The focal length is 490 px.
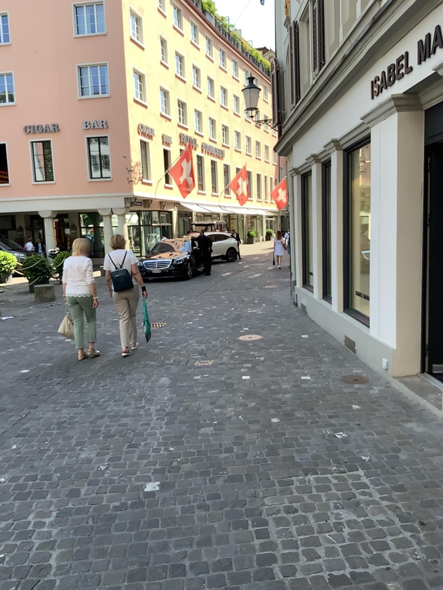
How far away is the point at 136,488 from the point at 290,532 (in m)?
1.04

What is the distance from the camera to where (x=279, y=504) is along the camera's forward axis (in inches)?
110

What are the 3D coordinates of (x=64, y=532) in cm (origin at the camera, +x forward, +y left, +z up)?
(269, 86, -130)

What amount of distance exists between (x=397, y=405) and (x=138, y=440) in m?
2.14

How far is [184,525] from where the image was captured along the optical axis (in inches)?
105

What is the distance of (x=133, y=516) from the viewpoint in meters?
2.80

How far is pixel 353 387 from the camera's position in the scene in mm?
4676

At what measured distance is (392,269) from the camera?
474 centimetres

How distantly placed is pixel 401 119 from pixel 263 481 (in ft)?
11.0

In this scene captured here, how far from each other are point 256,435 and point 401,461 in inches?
41.7

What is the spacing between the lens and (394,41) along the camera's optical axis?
14.0ft

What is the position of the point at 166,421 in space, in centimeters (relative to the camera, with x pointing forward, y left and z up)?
(415, 47, -108)

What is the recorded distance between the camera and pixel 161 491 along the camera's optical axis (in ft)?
9.97

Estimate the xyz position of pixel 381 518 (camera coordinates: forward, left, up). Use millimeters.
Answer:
(2613, -837, -1193)

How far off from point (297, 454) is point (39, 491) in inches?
67.3

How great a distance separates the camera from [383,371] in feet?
16.4

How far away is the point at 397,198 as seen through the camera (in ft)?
15.1
